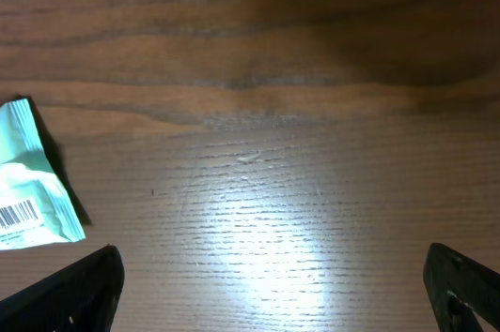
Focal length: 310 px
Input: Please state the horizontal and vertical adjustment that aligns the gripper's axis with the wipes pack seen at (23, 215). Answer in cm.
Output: left by 14.1 cm, down by 2.9 cm
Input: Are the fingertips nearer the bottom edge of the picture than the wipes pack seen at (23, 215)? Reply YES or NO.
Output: YES
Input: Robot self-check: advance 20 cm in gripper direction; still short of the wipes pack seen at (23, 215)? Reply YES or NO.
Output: NO
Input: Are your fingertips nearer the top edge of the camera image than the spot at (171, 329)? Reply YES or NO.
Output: YES
